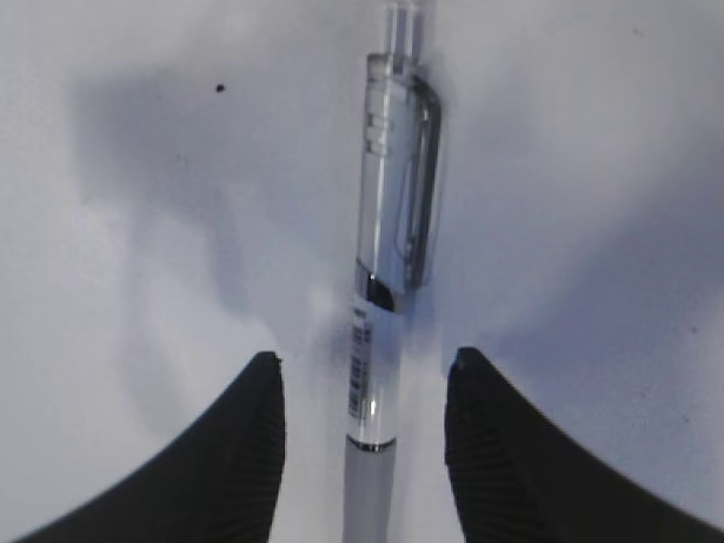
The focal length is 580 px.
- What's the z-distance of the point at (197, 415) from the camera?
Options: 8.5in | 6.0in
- 6.0in
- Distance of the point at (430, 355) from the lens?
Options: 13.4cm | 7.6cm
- 13.4cm
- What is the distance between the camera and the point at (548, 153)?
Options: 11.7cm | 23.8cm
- 11.7cm
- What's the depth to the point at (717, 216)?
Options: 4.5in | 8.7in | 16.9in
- 4.5in
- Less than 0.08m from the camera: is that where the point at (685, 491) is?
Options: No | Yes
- No
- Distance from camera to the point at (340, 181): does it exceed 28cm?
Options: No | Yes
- No
